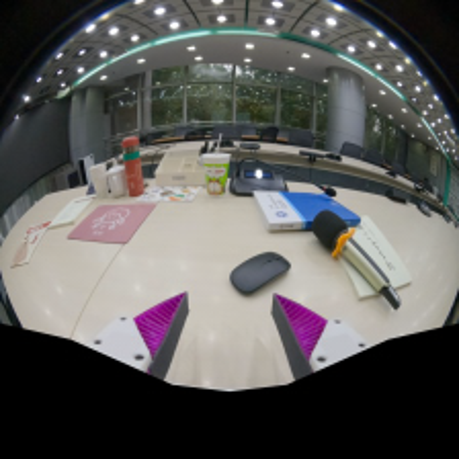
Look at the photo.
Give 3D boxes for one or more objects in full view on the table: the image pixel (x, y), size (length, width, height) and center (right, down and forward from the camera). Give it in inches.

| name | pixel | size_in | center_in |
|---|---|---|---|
| black computer mouse | [251, 275] | [4.1, 2.0, 0.7] | [2.0, 2.9, 11.6] |

